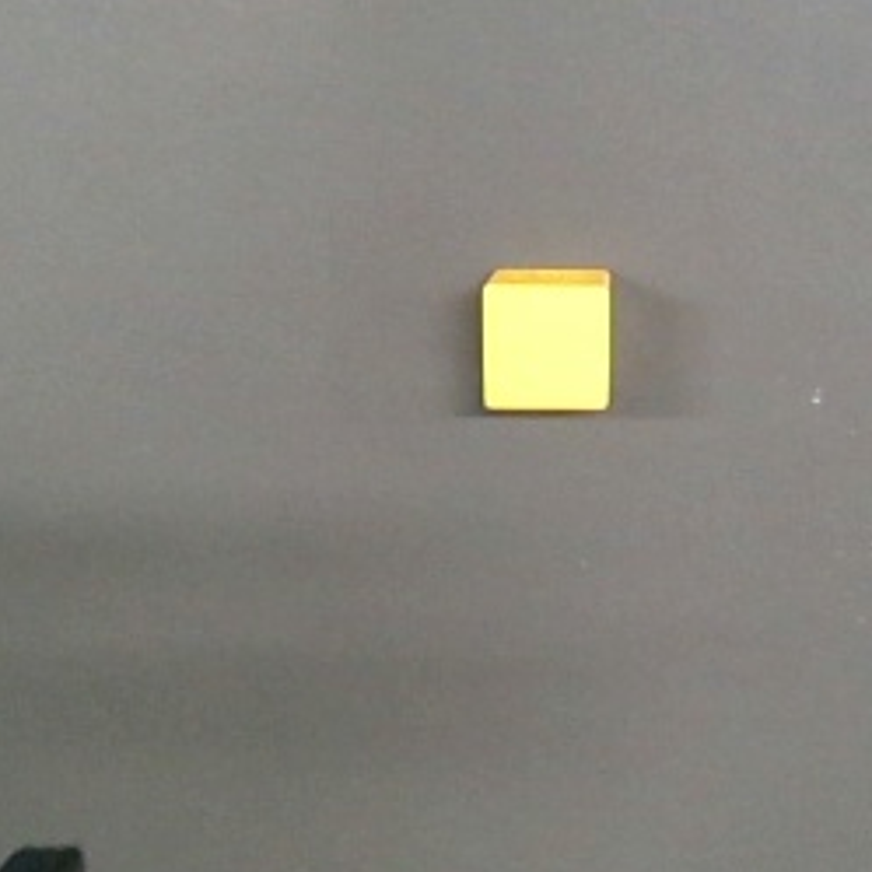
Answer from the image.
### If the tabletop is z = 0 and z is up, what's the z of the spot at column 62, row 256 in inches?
0.0 inches

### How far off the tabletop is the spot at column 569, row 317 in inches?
1.8 inches

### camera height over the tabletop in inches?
22.7 inches

